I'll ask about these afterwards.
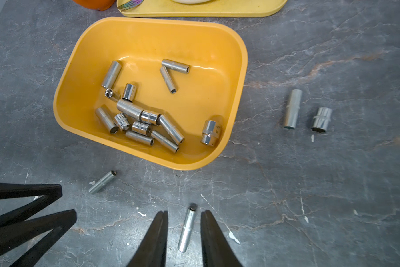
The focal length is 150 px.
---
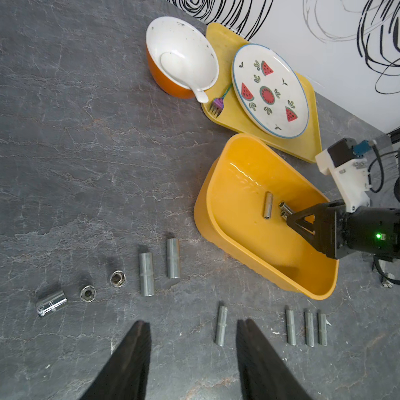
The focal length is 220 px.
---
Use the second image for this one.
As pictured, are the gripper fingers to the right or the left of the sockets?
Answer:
left
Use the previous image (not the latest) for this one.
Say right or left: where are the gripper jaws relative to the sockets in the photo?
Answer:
right
